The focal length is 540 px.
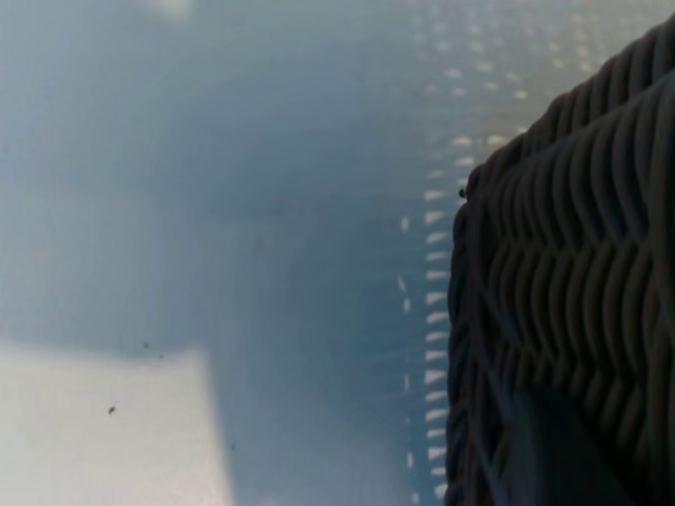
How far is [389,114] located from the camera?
0.478ft

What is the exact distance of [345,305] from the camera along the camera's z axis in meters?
0.145

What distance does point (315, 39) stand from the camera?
0.135 meters

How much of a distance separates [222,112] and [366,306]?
6.2 centimetres

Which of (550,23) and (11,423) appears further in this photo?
(550,23)

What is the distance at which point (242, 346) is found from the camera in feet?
0.441

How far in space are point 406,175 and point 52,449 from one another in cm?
10.6

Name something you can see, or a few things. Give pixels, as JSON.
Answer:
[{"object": "basket", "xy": [570, 306]}]

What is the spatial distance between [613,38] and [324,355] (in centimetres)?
13.5

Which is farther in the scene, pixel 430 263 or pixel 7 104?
pixel 430 263

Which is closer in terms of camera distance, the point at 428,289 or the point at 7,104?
the point at 7,104

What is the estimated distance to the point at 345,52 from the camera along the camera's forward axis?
0.139 m

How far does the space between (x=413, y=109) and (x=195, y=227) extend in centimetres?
6.6

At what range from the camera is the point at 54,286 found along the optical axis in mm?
117

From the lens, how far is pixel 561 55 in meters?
0.167

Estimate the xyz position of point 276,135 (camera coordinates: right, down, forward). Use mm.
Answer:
(-16, -25, 134)

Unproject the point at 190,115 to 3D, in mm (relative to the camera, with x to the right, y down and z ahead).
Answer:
(-35, -28, 125)

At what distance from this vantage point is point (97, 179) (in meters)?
0.119
